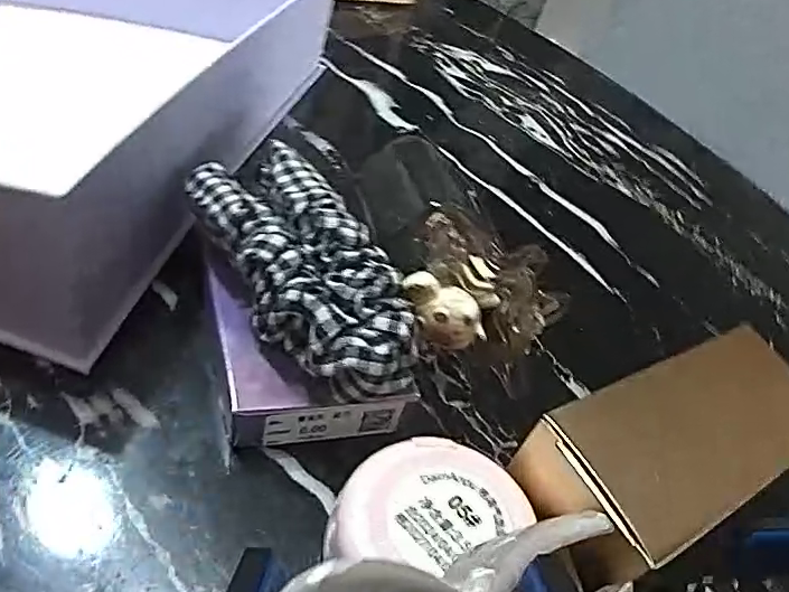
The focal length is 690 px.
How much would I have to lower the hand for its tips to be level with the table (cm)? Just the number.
3.2
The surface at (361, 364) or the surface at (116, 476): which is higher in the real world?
surface at (361, 364)
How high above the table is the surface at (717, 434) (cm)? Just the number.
3.8
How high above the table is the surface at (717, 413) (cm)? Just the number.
3.9
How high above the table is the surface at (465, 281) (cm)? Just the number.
4.3
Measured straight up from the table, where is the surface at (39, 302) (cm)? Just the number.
2.3
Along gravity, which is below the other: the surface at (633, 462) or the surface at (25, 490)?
surface at (25, 490)
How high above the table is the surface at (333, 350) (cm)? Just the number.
3.3
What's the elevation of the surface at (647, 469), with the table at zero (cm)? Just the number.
3.8
